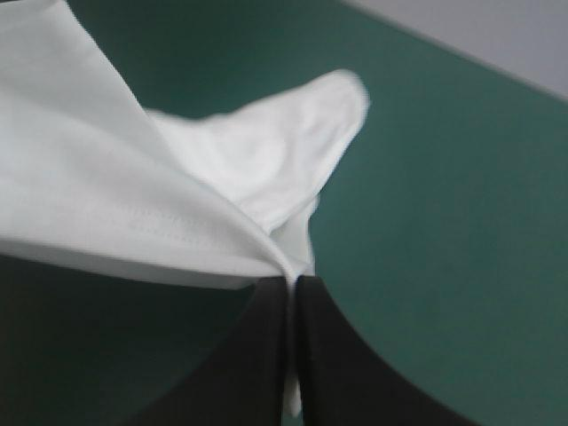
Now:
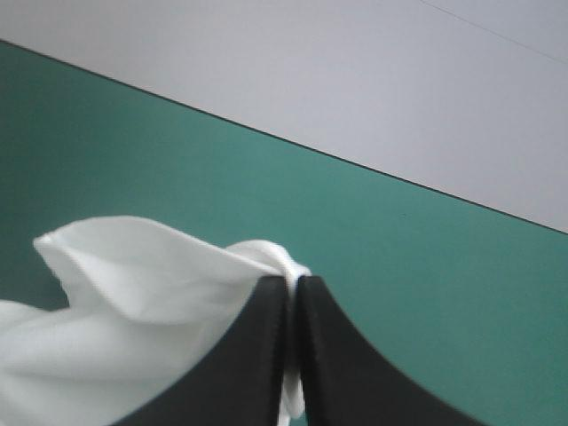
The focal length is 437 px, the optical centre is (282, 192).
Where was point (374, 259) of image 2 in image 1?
[492, 119]
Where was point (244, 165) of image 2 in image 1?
[411, 54]
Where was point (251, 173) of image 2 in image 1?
[415, 59]
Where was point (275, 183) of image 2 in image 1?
[430, 67]
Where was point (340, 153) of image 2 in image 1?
[478, 54]
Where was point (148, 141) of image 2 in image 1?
[356, 35]
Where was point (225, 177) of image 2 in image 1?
[399, 60]
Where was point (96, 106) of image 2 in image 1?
[329, 13]
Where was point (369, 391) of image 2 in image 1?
on the gripper
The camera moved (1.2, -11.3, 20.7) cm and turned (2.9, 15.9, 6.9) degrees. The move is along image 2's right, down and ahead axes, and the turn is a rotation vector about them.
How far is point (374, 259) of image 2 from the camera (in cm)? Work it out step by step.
Same point in image 1: (492, 119)
Lens distortion: small
With the camera's turn undone = (492, 119) rotated by (-2.9, -15.9, -6.9) degrees = (349, 131)
Parallax in y = 131 - 259 = -128 px
Pixels from centre = 131 - 192 = -61 px
Depth = (focal length · move down - pixels from centre · move ahead) / parallax = (437 · (-11.3) - (-61) · 20.7) / (-128) = (-4938.1 - (-1262.7)) / (-128) = -3675.4 / (-128) = 28.7 cm
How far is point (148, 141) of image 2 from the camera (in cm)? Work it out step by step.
Same point in image 1: (356, 35)
Lens distortion: small
With the camera's turn undone = (356, 35) rotated by (-2.9, -15.9, -6.9) degrees = (216, 60)
Parallax in y = 60 - 141 = -81 px
Pixels from centre = 60 - 192 = -132 px
Depth = (focal length · move down - pixels from centre · move ahead) / parallax = (437 · (-11.3) - (-132) · 20.7) / (-81) = (-4938.1 - (-2732.4)) / (-81) = -2205.7 / (-81) = 27.2 cm
